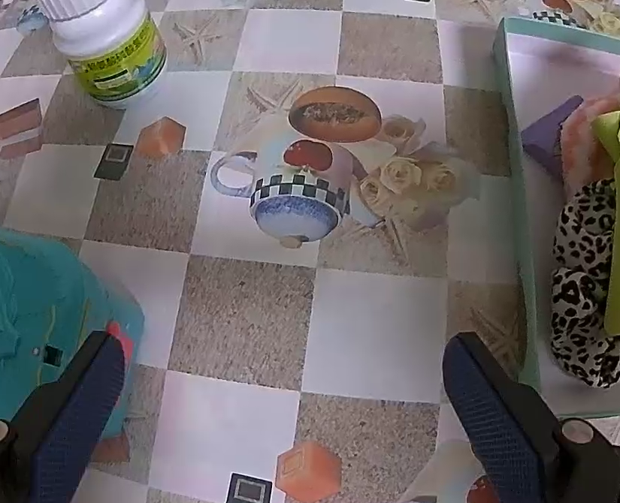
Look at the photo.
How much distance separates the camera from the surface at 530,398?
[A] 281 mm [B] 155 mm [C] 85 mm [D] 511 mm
[C] 85 mm
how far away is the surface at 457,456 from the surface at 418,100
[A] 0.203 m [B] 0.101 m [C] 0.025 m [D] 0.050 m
[A] 0.203 m
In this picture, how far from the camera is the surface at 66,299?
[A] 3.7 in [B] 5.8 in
[B] 5.8 in
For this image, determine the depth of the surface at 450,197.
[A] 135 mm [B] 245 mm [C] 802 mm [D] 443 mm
[B] 245 mm
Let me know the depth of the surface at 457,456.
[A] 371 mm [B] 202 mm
[B] 202 mm
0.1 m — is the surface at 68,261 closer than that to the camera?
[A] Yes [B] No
[B] No
